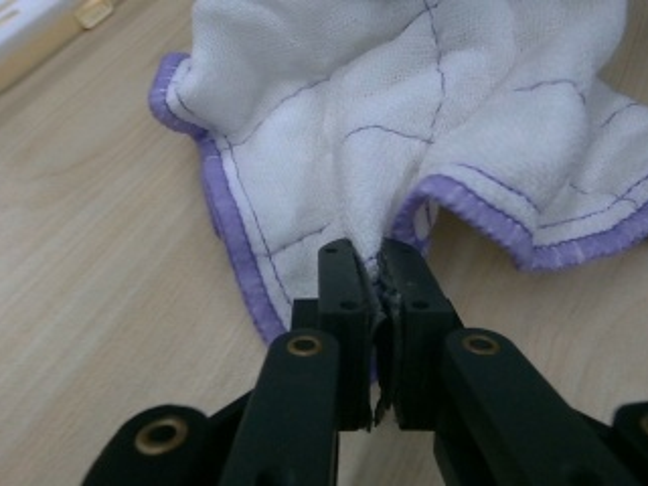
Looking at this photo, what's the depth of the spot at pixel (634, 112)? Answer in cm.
~12.4 centimeters
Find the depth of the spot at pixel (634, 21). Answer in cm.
~17.6 centimeters
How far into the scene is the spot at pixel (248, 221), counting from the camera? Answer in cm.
~11.1 centimeters
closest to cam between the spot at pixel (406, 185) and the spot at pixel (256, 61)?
The spot at pixel (406, 185)
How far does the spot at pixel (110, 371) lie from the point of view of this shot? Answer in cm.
~11.5 centimeters
